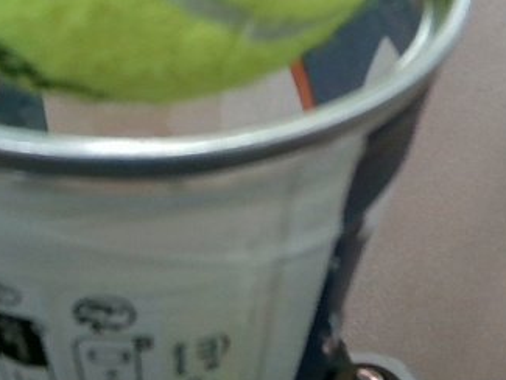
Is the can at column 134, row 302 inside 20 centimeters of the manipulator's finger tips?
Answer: yes
